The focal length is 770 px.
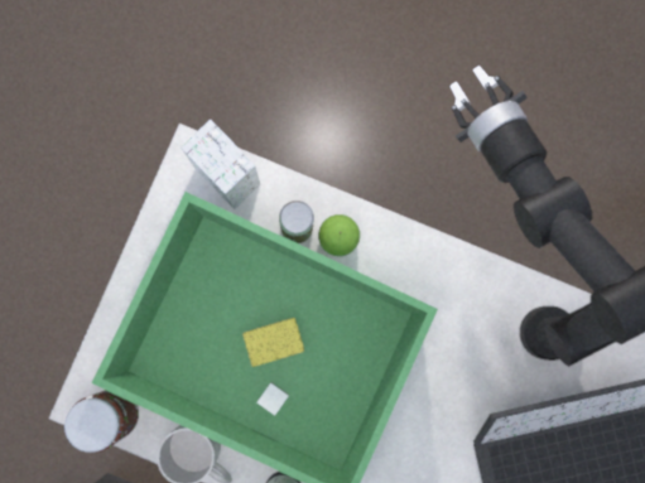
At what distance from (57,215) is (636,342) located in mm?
1548

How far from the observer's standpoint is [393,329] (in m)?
1.27

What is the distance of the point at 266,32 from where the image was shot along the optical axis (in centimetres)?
222.1

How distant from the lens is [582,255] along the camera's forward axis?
919mm

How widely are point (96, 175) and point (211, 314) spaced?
105.4 cm

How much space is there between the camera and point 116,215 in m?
2.16

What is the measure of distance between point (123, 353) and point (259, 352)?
209mm

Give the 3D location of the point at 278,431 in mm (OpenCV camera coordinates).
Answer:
(-71, 307, 1246)

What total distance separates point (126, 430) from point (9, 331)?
1.10 metres

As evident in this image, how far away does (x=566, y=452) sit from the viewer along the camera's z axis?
1.25 metres

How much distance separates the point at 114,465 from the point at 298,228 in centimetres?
124.5

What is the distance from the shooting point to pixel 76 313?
6.975ft

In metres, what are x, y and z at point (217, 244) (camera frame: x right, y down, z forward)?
(-0.172, 0.004, 1.274)

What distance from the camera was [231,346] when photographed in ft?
4.13

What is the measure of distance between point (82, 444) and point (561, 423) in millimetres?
730

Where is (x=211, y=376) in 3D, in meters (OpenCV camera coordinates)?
(-0.180, 0.219, 1.252)

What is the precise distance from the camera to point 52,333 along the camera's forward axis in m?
2.12

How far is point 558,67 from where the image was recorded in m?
2.23
